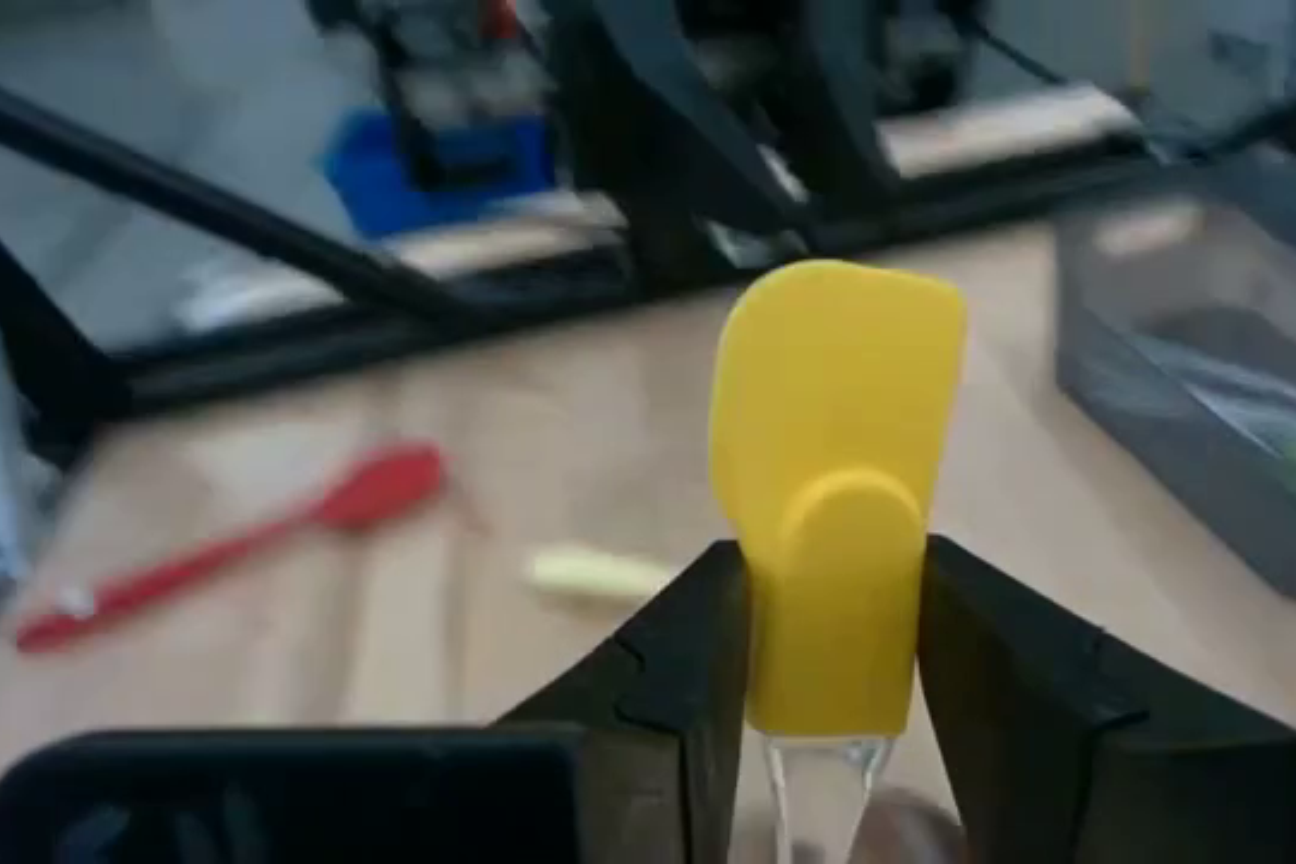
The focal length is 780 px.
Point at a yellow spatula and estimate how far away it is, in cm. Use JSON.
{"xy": [846, 332], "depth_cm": 9.1}
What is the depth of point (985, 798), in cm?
8.0
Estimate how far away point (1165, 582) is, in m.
0.305
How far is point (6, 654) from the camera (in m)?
0.348
